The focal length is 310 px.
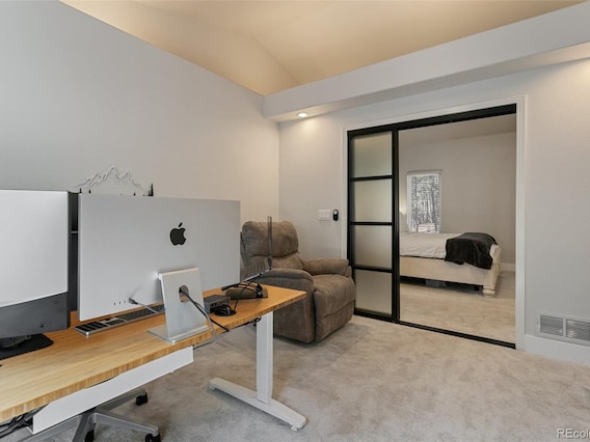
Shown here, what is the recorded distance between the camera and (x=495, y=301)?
3.97m

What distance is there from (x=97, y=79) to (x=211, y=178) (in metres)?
1.26

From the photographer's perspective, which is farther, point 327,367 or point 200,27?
point 200,27

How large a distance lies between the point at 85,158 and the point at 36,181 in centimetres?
35

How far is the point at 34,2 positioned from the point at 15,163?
1039 mm

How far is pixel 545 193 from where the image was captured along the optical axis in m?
2.52

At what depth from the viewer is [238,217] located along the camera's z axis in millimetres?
1323

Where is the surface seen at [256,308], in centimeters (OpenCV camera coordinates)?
(-18, 40, 143)

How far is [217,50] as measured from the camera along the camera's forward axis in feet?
11.4

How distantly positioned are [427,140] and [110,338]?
263 inches

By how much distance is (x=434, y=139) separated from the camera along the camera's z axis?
6.35 m

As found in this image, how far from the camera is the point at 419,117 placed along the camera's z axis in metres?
3.10

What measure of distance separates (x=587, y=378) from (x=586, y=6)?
2.56 m

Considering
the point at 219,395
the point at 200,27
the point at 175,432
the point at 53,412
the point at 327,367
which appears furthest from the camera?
the point at 200,27

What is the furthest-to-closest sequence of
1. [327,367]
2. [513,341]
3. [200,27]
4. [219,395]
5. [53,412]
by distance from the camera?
[200,27] → [513,341] → [327,367] → [219,395] → [53,412]

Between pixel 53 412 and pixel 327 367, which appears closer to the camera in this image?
pixel 53 412

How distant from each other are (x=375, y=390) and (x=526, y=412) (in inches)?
32.8

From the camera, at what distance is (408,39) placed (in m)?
3.47

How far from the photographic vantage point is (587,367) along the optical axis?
2.31 meters

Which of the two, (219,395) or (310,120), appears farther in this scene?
(310,120)

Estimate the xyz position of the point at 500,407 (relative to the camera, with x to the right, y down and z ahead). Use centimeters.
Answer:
(121, 110, 183)

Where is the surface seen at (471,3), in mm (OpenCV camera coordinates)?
(1652, -2043, 2917)

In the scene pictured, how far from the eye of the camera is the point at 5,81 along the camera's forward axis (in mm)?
1858
